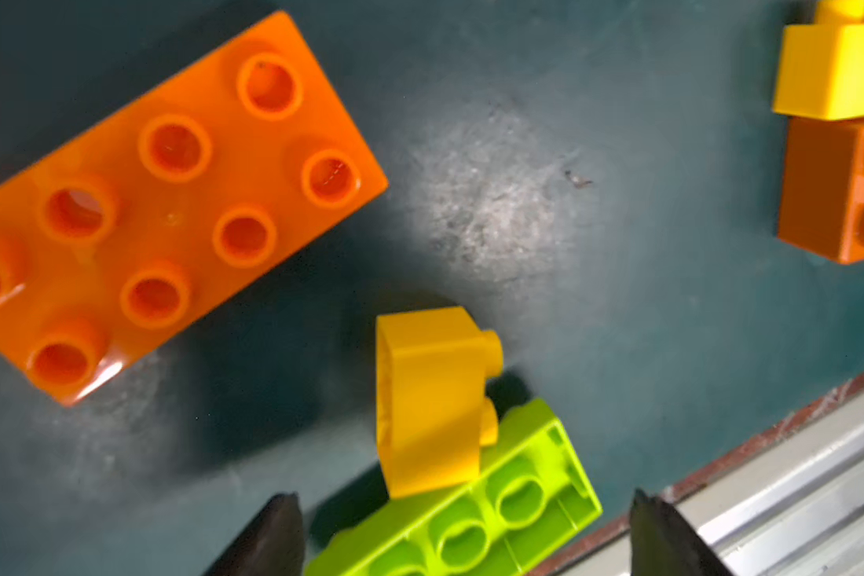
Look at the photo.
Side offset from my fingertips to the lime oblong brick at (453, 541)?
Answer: 0.4 cm left
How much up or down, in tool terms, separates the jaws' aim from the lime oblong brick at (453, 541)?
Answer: 2.1 cm down
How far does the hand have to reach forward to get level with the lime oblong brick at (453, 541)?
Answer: roughly 1.2 cm
